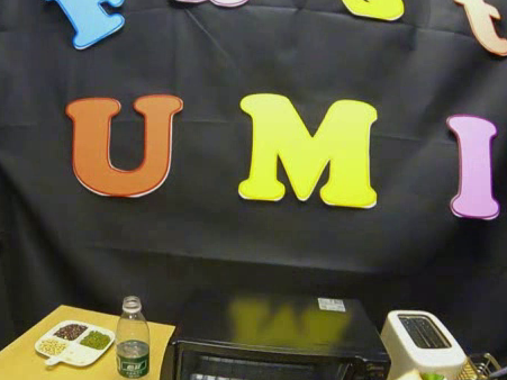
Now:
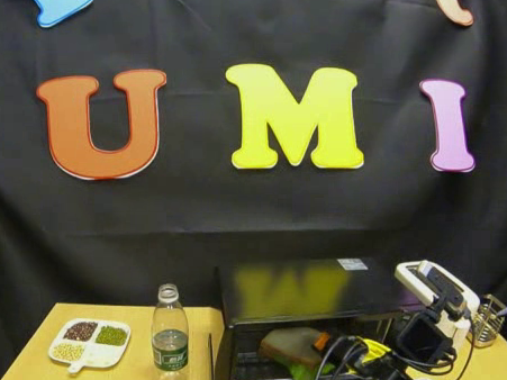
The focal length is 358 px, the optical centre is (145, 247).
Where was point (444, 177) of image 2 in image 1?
[464, 223]
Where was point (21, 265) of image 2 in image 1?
[39, 267]
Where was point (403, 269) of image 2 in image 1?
[393, 317]
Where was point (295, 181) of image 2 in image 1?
[301, 216]
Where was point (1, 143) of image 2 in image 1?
[31, 154]
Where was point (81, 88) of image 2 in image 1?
[105, 109]
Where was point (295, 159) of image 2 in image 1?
[303, 193]
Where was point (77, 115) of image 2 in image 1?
[99, 134]
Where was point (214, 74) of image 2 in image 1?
[229, 103]
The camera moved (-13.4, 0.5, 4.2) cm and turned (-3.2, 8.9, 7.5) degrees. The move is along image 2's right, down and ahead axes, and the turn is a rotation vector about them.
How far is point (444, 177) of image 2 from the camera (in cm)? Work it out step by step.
In image 1: (464, 223)
Lens distortion: too large to triangulate
Estimated depth: about 71.3 cm
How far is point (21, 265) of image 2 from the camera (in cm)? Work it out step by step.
In image 1: (39, 267)
Lens distortion: small
Corrected for the turn = (39, 267) rotated by (3.2, -8.9, -7.5) degrees = (-22, 266)
Disparity in x = -22 - 21 = -43 px
Pixels from centre = -22 - 145 = -167 px
Depth = (focal length * move right - pixels from centre * move ahead) / disparity = (358 * (-13.4) - (-167) * 4.2) / (-43) = (-4797.2 - (-701.4)) / (-43) = -4095.8 / (-43) = 95.3 cm
